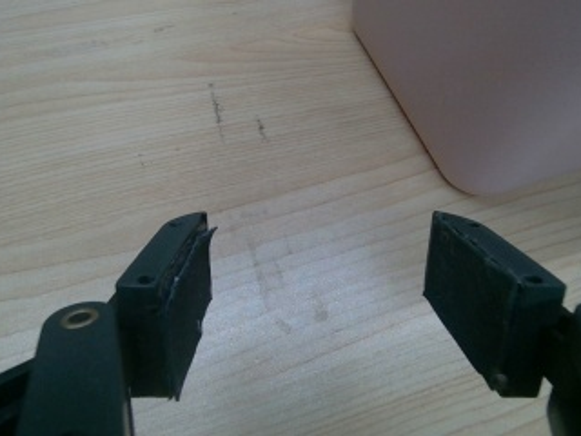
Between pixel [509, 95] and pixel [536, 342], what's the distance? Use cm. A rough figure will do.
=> 11 centimetres
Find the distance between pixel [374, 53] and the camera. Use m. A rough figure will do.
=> 0.23 metres
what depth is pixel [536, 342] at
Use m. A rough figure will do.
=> 0.07 metres
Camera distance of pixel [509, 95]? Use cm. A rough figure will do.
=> 15 centimetres
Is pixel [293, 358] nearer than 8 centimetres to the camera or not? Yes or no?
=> no
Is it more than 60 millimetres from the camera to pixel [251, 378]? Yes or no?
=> yes
